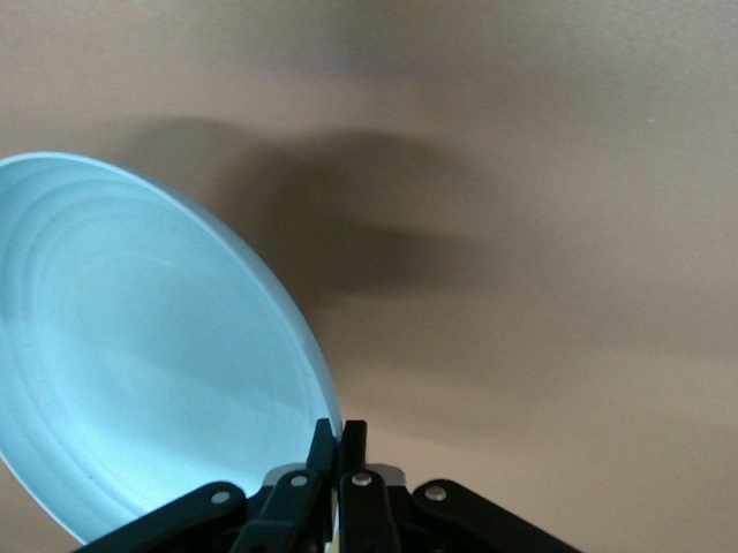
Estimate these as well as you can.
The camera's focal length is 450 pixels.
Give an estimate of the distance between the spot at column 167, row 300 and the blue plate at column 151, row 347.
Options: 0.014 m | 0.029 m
0.029 m
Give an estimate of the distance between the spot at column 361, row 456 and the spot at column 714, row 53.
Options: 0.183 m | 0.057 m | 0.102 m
0.183 m
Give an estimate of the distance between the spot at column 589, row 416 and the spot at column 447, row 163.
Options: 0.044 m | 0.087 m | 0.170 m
0.170 m
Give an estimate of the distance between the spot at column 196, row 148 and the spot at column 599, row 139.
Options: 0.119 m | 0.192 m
0.192 m
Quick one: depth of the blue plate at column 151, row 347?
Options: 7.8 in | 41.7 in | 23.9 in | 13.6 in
7.8 in
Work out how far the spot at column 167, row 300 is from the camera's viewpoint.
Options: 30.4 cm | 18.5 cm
18.5 cm
